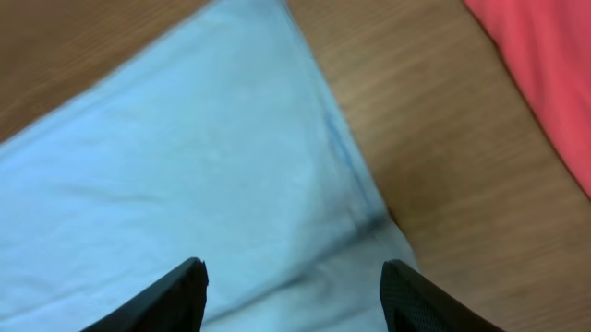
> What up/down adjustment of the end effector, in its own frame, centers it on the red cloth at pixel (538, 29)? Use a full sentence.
To bring the jaws onto the red cloth at pixel (538, 29) vertically in the wrist view, the gripper should travel 2.8 inches up.
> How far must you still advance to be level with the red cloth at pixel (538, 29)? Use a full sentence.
Counting only the direction the gripper points, the red cloth at pixel (538, 29) is ahead of the jaw tips by 4.8 inches.
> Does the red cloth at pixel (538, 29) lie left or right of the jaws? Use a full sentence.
For alignment with the red cloth at pixel (538, 29), the direction of travel is right.
